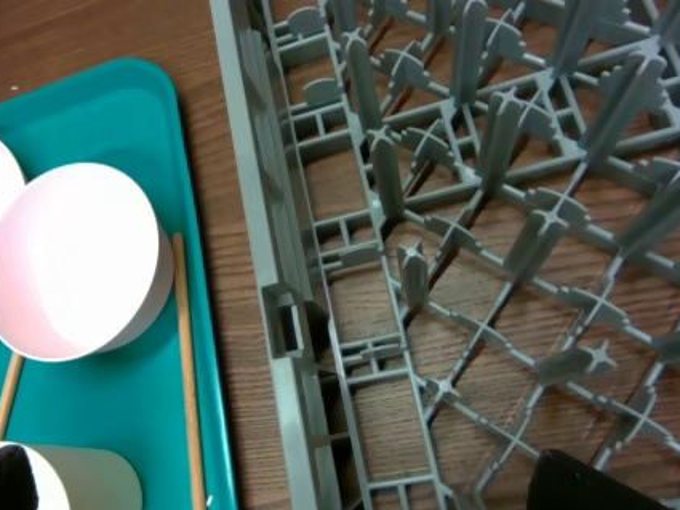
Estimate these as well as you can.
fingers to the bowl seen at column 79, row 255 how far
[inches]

11.3

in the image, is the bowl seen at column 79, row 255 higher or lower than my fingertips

Higher

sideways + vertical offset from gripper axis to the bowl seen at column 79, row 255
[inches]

left by 5.3; down by 2.1

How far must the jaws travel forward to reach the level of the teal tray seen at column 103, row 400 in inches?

7.6

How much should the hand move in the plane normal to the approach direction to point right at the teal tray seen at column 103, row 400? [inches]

left by 4.4; down by 5.1

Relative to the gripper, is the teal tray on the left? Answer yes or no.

Yes

